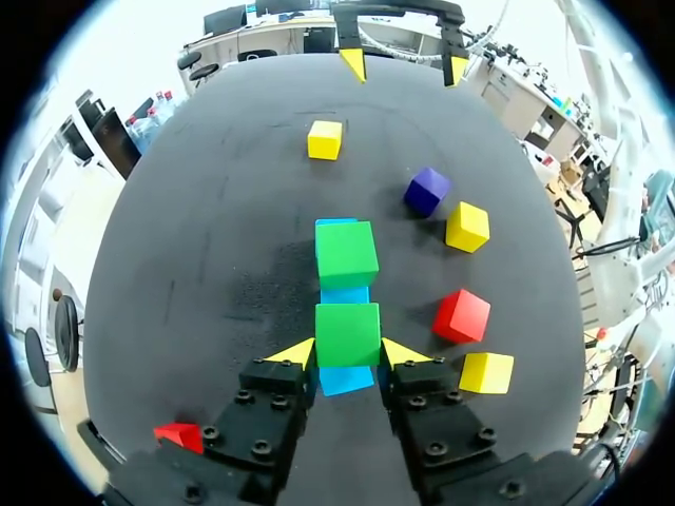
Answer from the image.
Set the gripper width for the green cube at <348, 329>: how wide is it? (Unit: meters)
Approximately 0.030 meters.

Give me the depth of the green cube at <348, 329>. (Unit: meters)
Approximately 0.099 meters.

